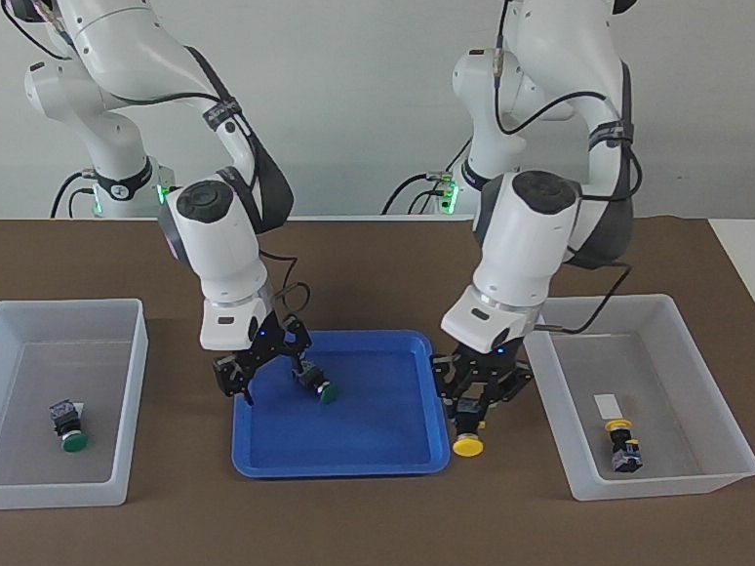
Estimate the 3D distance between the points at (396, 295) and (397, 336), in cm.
11.5
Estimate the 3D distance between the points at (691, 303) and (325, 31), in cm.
109.1
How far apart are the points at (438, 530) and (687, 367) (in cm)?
49.5
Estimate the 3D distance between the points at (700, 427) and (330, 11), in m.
1.27
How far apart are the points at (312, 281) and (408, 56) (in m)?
0.85
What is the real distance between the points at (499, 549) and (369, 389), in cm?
31.4
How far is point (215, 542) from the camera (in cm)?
85.6
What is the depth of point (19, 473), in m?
0.91
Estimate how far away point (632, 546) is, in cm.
86.5
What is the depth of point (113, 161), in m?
1.23
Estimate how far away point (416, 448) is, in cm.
94.6
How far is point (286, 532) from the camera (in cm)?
86.6
